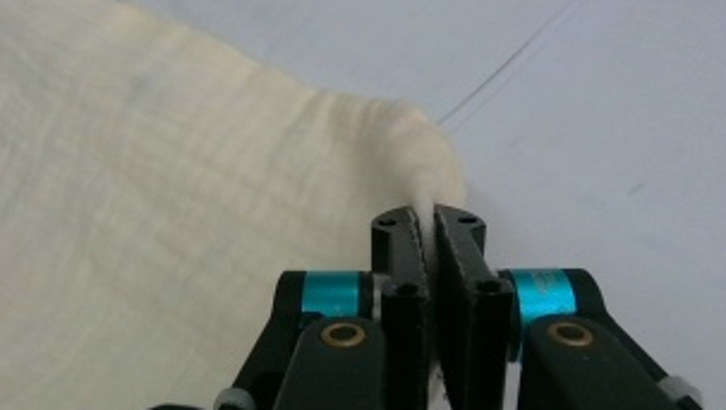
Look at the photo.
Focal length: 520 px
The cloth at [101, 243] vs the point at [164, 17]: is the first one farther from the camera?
no
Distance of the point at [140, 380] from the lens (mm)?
about 139 mm
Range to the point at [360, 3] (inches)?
about 8.2 in
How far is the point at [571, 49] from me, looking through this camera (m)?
about 0.181 m
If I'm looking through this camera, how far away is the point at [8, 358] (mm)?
about 148 mm
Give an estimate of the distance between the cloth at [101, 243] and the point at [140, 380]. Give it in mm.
about 48 mm
